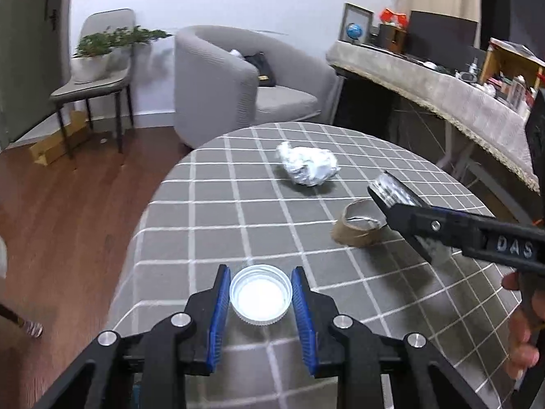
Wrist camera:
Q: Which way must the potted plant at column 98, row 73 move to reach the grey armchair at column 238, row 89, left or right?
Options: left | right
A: right
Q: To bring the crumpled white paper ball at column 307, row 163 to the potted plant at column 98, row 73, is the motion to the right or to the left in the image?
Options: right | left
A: left
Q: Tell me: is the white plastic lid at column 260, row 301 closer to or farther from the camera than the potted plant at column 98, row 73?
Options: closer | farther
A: closer
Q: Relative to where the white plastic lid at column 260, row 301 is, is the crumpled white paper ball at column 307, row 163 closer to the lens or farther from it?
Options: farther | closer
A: farther
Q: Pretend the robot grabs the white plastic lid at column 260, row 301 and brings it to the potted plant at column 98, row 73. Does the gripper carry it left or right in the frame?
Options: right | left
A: left
